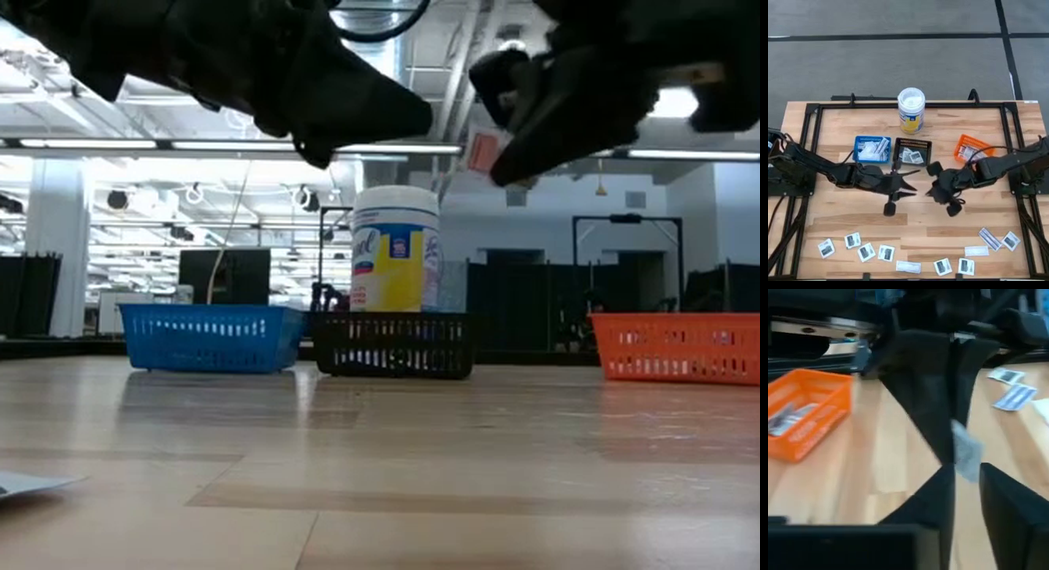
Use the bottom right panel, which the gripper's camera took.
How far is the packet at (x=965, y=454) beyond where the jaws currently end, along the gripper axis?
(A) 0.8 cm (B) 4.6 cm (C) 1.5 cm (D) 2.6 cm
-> (B) 4.6 cm
